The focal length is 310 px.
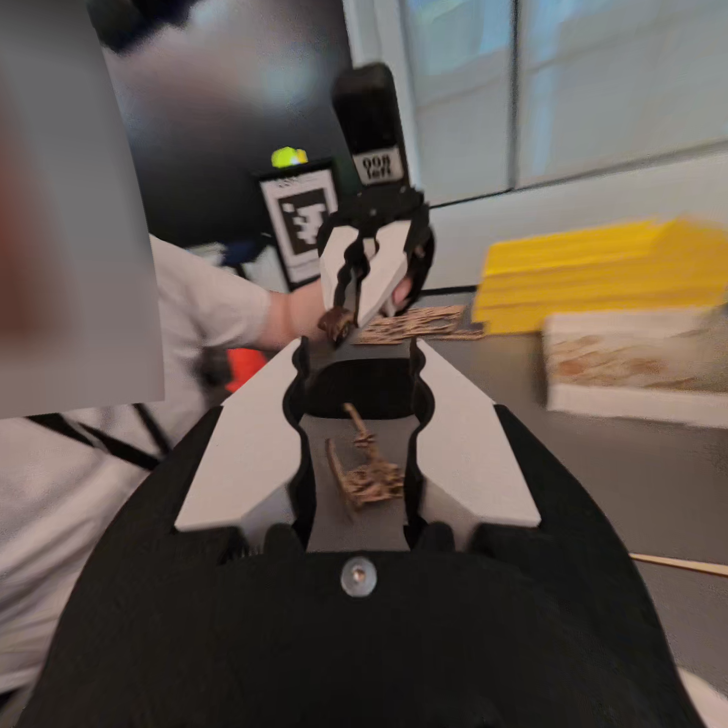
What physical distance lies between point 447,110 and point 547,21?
2.263 ft

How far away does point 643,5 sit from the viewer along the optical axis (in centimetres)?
174.4

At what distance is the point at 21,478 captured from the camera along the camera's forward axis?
26.3cm

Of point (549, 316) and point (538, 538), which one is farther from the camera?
point (549, 316)

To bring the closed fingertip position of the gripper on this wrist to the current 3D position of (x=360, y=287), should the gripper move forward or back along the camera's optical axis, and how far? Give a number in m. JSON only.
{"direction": "forward", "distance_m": 0.051}

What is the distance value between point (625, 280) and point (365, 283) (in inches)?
15.25

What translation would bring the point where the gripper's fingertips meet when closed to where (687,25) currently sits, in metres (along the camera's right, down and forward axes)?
(1.821, -1.892, 1.566)

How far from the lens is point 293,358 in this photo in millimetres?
114

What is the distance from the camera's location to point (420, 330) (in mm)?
575

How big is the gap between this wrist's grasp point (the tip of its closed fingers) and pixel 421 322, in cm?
46.6

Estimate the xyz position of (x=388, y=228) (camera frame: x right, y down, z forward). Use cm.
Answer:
(1.9, -10.7, 24.2)

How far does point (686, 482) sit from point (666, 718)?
0.29 meters

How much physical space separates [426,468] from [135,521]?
0.206ft

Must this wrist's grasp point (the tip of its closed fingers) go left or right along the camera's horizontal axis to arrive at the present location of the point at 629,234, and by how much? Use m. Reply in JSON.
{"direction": "right", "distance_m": 0.453}

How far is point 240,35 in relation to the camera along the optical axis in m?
1.19

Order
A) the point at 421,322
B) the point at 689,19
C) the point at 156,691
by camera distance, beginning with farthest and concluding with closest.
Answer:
1. the point at 689,19
2. the point at 421,322
3. the point at 156,691

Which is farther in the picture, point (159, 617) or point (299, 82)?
point (299, 82)

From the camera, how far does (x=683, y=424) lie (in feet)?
0.93

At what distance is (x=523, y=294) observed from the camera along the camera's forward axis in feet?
1.47

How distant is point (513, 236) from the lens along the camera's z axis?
8.005ft

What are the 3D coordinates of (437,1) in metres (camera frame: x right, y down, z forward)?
(0.499, -2.455, 2.068)

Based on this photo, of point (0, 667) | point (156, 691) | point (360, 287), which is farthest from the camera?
point (0, 667)

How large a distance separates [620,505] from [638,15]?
9.735 ft

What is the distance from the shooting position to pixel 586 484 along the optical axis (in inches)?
9.96

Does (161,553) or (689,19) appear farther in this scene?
(689,19)

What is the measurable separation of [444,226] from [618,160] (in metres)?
1.20

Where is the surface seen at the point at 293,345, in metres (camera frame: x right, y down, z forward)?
(-0.028, -0.008, 0.122)
